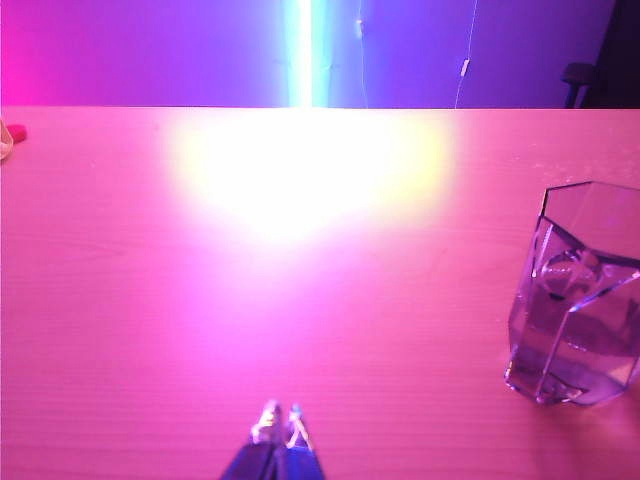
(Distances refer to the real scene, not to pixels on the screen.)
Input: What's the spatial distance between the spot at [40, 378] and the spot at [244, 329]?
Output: It comes to 12.0 cm.
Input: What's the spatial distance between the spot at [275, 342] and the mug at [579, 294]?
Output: It comes to 17.7 cm.
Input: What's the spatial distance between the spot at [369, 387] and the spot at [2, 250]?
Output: It comes to 32.5 cm.
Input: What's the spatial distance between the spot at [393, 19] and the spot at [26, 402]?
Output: It comes to 162.6 cm.
